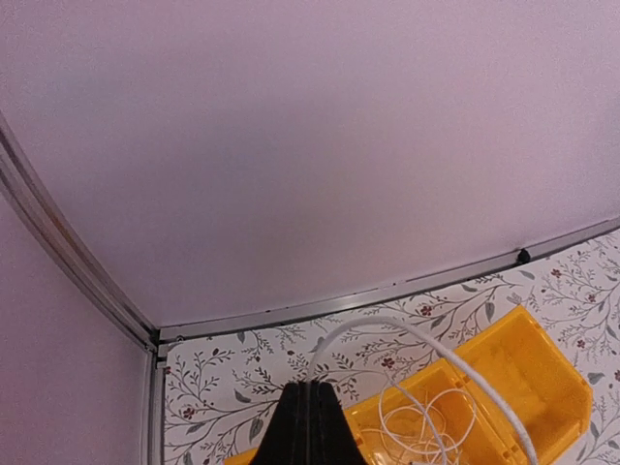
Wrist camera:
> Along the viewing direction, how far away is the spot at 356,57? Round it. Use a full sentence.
In camera coordinates, the spot at 356,57 has a depth of 0.25 m.
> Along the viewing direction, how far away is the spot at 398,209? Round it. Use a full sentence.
In camera coordinates, the spot at 398,209 has a depth of 0.37 m.
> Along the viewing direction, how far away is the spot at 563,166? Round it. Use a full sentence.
In camera coordinates, the spot at 563,166 has a depth of 0.36 m.
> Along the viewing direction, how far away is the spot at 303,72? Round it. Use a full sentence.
In camera coordinates, the spot at 303,72 has a depth of 0.25 m.
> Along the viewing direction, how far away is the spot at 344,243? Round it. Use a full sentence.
In camera coordinates, the spot at 344,243 has a depth of 0.40 m.
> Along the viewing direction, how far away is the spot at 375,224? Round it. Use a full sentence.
In camera coordinates, the spot at 375,224 has a depth of 0.38 m.
